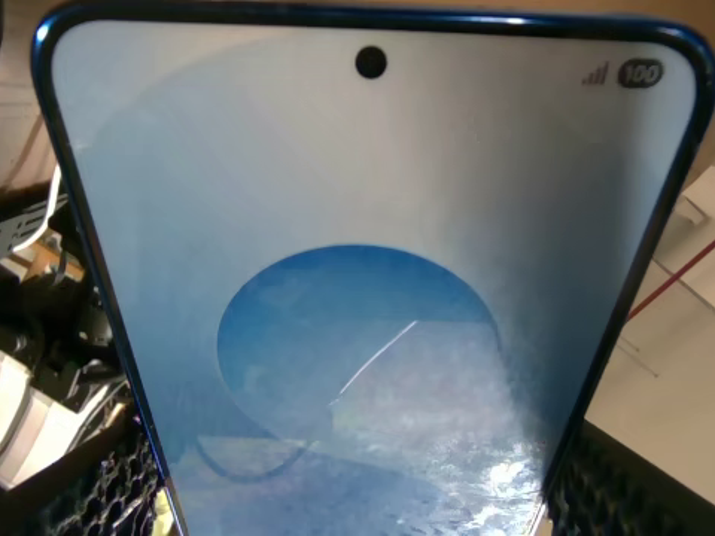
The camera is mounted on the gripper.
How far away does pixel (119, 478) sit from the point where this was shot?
It's roughly 7.8 cm from the lens.
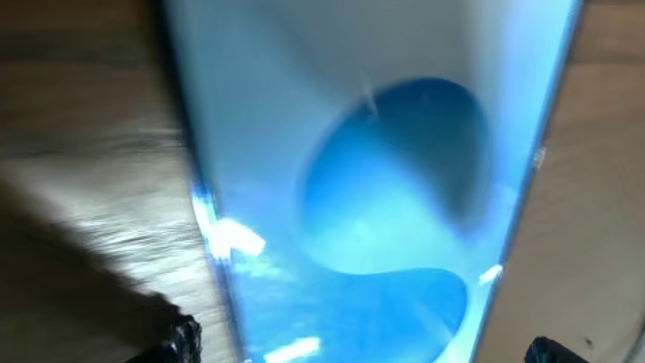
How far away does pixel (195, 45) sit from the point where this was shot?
It's roughly 6.5 cm from the lens.
